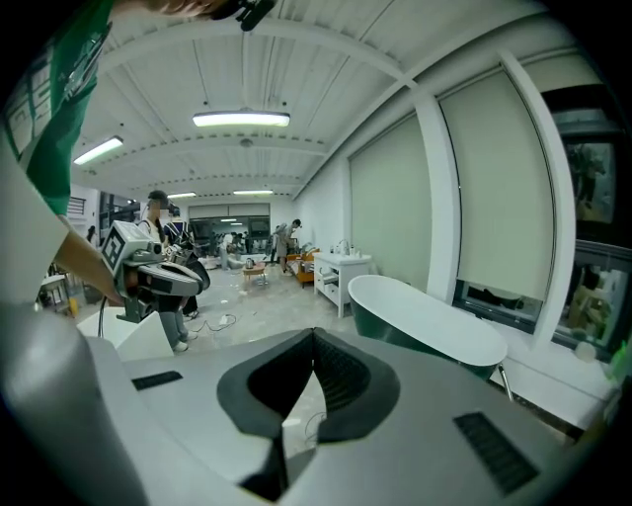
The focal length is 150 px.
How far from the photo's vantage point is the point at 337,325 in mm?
1712

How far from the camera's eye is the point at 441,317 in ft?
3.034

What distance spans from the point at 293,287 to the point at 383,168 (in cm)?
268.4

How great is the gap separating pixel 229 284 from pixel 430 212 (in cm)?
389.0

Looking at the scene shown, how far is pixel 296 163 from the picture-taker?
3.184m

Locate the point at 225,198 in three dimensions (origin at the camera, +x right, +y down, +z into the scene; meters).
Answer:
(-3.191, -2.057, 4.412)

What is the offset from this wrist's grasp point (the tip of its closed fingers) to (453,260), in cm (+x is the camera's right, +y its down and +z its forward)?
(112.3, -3.5, 88.0)

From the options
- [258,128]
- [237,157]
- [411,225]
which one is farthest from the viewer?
[237,157]

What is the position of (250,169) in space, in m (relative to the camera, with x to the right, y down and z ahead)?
(-1.726, -2.234, 3.233)

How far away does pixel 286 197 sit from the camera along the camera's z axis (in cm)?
490.7

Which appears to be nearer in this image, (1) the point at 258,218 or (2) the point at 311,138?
(2) the point at 311,138

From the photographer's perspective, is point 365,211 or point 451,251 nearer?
point 451,251

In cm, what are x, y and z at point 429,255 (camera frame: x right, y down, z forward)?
(111.0, -2.8, 130.5)

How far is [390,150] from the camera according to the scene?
157.1cm

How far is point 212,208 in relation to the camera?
4.388 meters

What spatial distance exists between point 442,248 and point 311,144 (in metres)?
2.650

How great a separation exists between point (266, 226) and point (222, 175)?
2162 mm

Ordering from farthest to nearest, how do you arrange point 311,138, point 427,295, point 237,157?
point 237,157
point 311,138
point 427,295

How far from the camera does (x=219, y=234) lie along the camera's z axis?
4630 millimetres

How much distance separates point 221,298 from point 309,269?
5.761 ft

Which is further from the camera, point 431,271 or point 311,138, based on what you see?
point 311,138

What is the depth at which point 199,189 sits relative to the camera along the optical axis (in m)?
3.700

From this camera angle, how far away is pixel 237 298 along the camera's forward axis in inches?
95.23

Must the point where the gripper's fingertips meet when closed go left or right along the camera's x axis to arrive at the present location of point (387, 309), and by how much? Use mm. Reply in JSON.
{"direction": "right", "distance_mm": 663}

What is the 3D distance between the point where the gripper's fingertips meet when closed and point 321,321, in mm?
1867

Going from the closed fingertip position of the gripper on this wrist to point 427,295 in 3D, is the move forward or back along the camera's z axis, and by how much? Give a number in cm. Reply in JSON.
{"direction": "forward", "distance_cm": 101.6}

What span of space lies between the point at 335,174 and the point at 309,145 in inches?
28.17
